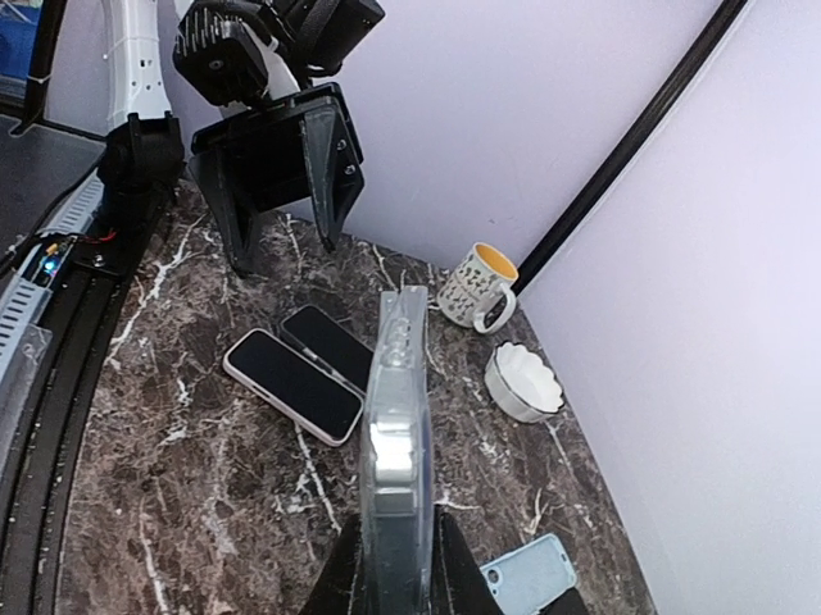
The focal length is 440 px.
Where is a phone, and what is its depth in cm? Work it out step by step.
Location: (317, 402)
Edges: (235, 344), (353, 426)
Apparent span = sqrt((353 - 235)**2 + (426 - 344)**2) = 144 px
Physical span ~ 15.2 cm
Depth = focal length * physical span / apparent span = 440 * 15.2 / 144 = 46.4 cm
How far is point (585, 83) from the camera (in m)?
0.679
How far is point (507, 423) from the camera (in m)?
0.600
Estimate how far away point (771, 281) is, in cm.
48.8
